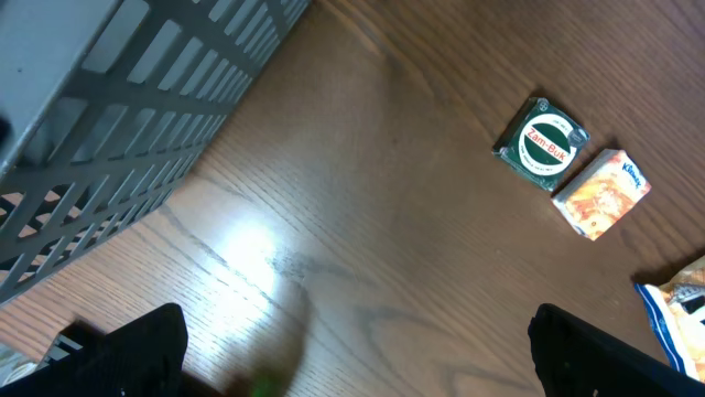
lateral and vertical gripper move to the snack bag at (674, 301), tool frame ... right 32 cm, down 18 cm
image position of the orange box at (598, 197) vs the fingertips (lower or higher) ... higher
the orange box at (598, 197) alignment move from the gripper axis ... right 23 cm, down 7 cm
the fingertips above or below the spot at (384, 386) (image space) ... above
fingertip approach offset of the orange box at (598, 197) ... 23 cm
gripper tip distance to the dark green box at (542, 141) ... 30 cm
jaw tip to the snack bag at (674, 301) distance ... 42 cm
